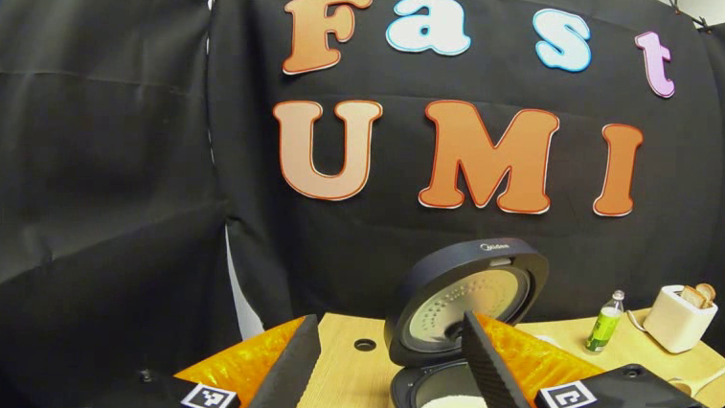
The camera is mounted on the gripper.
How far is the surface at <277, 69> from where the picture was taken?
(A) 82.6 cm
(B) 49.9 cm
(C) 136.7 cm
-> (A)
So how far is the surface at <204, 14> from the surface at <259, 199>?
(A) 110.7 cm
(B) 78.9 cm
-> (B)
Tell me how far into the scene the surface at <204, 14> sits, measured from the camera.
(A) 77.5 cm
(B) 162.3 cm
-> (A)
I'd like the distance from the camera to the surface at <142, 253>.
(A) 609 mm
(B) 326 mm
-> (A)
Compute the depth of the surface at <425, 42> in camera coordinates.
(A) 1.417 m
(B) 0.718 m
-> (B)
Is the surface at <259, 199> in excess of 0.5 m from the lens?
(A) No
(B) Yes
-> (B)
